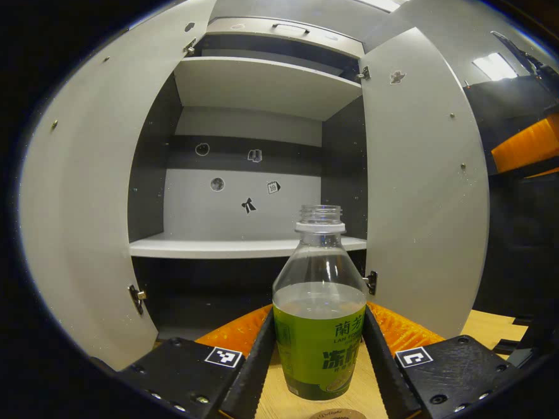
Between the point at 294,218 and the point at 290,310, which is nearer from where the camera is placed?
the point at 290,310

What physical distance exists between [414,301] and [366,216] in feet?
0.790

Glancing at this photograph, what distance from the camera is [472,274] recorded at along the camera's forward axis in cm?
16.6

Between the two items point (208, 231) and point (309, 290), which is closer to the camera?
point (309, 290)

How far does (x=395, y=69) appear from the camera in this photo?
294 millimetres

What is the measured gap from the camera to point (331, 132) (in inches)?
23.66

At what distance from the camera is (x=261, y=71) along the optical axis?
1.265 ft

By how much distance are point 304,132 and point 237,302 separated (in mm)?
642

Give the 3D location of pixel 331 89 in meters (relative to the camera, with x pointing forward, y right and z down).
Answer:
(0.450, 0.123, -0.375)

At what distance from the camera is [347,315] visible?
9.0 cm

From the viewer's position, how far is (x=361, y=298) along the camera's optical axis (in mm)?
100

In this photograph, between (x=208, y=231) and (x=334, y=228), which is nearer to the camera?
(x=334, y=228)

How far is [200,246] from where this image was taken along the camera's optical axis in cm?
35.6

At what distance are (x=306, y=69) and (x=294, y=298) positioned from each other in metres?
0.521

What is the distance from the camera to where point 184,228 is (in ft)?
1.784

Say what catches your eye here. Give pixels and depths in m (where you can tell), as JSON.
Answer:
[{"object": "cabinet", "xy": [252, 86], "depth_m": 0.456}, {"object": "bottle", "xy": [319, 313], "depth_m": 0.091}, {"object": "wooden table", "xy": [297, 414]}]

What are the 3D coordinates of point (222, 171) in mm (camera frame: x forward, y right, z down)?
(581, -173, -128)

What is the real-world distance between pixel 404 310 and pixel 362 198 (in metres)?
0.300
